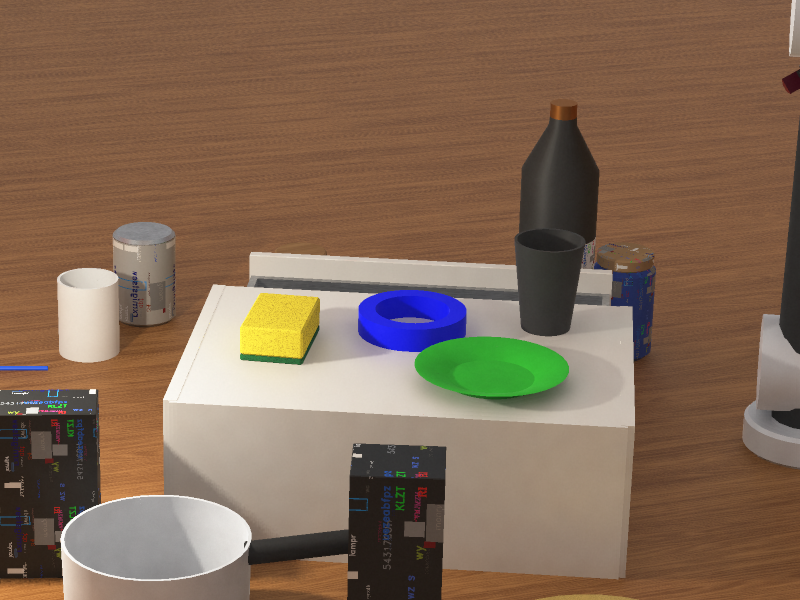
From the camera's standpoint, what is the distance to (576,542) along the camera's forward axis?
228.8cm

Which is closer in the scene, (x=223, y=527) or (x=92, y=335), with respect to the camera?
(x=223, y=527)

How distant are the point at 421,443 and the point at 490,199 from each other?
3.661ft

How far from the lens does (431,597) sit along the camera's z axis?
2.04 meters

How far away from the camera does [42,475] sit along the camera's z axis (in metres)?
2.23

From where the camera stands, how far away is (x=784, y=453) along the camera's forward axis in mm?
2536

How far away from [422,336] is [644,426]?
1.169 feet

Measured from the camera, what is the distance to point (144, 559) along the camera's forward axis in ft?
7.37

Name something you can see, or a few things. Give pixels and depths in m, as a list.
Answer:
- sponge (280, 328): 2.354 m
- mug (88, 314): 2.742 m

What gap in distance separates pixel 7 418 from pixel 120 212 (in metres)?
1.07

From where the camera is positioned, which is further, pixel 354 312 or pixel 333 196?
pixel 333 196

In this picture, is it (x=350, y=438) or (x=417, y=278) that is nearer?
(x=350, y=438)

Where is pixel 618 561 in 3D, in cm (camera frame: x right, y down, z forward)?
(20.8, 24.9, 229.2)

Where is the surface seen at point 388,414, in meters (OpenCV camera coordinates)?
(-0.011, 0.107, 2.256)

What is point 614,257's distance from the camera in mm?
2765

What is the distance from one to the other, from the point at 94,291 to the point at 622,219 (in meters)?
0.85

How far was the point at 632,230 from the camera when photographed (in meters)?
3.23

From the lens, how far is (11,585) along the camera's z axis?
2257 millimetres
